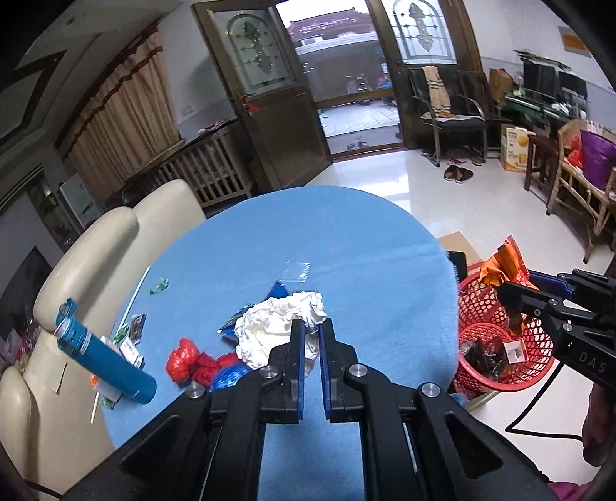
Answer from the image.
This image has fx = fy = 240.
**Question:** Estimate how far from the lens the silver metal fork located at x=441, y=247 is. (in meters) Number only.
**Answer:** No silver metal fork in view.

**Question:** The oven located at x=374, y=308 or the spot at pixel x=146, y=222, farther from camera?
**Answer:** Not in the image.

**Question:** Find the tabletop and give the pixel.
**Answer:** x=365, y=269

